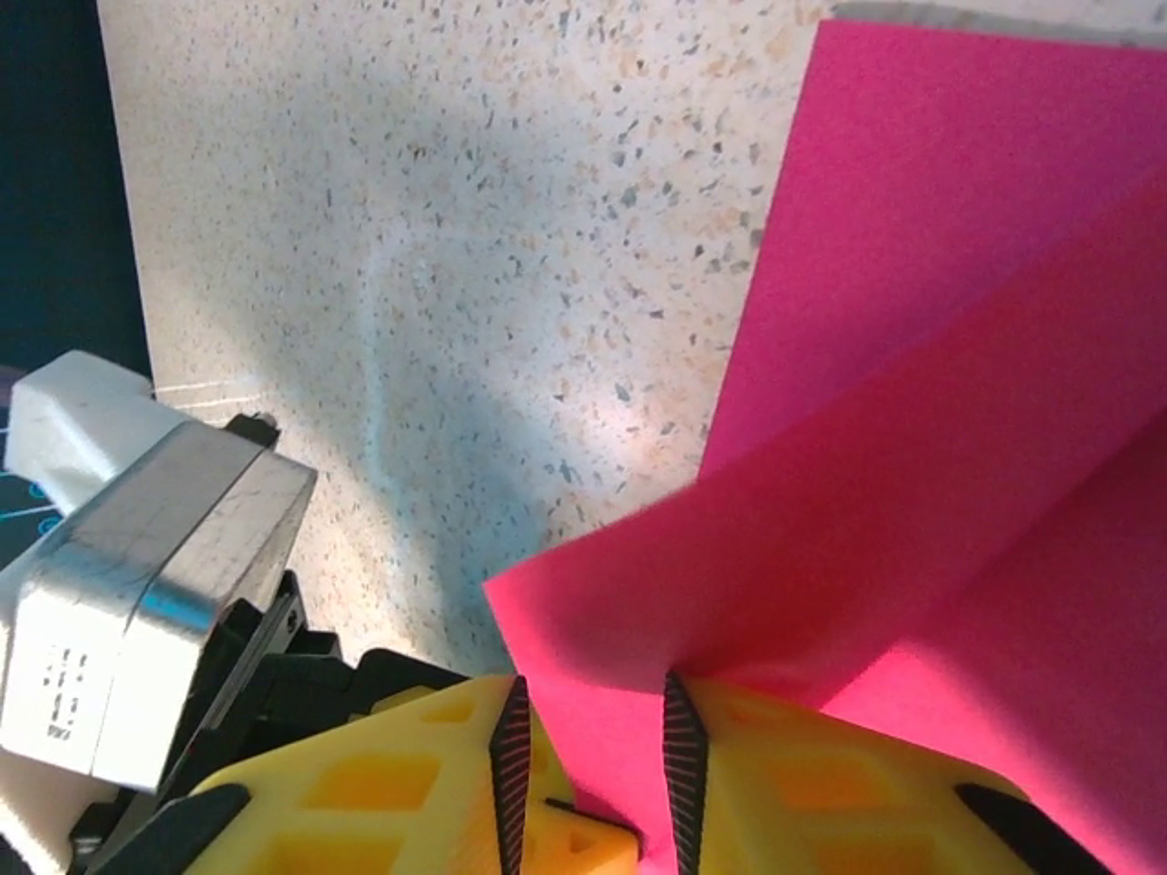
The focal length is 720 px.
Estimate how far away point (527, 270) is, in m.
0.15
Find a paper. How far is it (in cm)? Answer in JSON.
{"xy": [950, 354], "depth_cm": 7.2}
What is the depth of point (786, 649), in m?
0.09
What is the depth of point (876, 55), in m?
0.09
